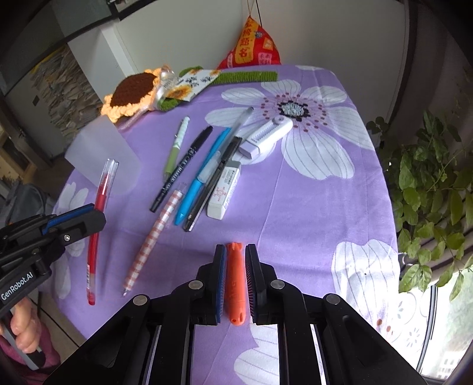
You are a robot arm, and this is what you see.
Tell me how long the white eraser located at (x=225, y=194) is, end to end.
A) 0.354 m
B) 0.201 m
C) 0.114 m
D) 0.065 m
D)
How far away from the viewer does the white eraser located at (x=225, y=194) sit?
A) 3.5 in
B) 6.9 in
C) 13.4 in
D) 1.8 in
B)
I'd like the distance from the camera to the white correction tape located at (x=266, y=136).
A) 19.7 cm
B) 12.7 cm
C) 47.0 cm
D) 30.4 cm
A)
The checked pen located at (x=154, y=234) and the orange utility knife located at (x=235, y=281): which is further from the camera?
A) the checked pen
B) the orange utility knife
A)
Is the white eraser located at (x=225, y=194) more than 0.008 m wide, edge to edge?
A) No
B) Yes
B)
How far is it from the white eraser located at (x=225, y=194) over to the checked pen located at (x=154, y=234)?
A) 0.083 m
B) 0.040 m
A)
